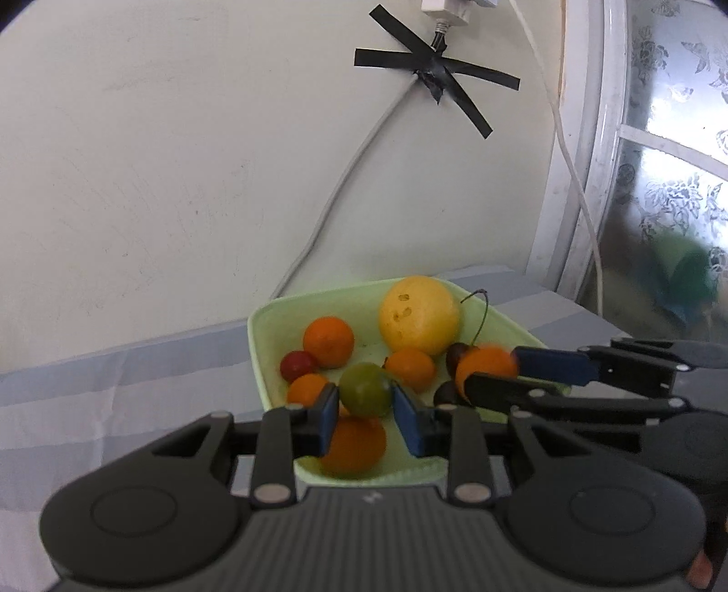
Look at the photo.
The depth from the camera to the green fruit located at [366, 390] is 141 millimetres.
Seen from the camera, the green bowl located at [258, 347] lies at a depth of 202 millimetres.
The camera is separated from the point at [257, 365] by 176 millimetres.
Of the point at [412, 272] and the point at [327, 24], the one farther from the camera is the point at [412, 272].
